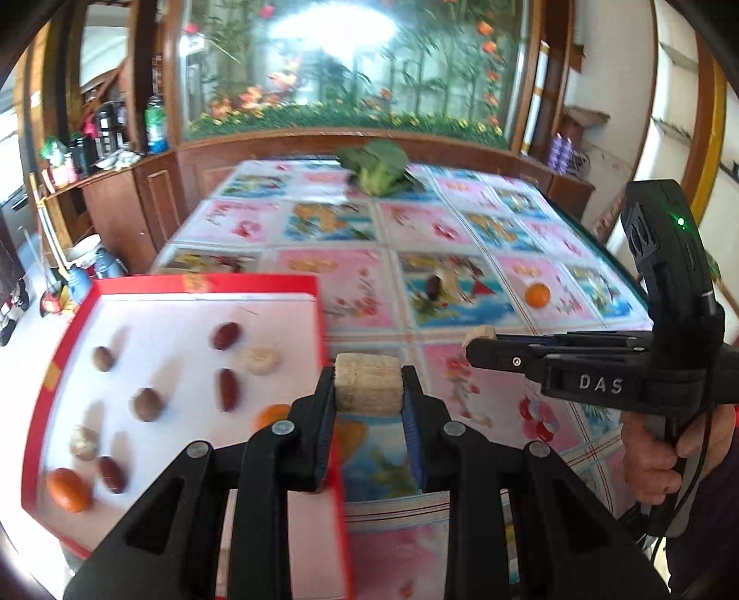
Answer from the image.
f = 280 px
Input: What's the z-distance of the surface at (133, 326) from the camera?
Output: 20.4 cm
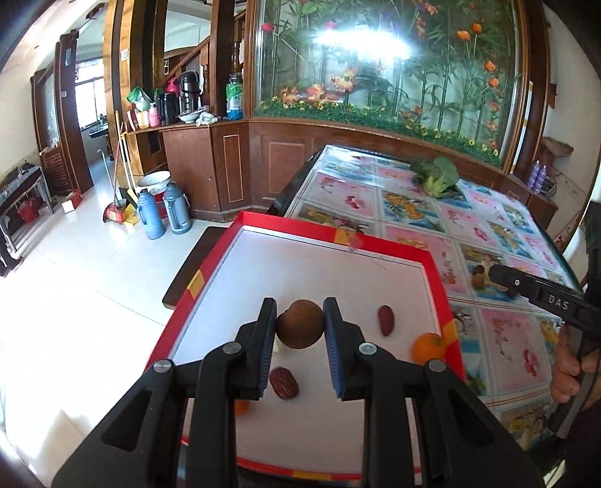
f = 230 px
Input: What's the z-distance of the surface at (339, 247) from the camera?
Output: 28.9 cm
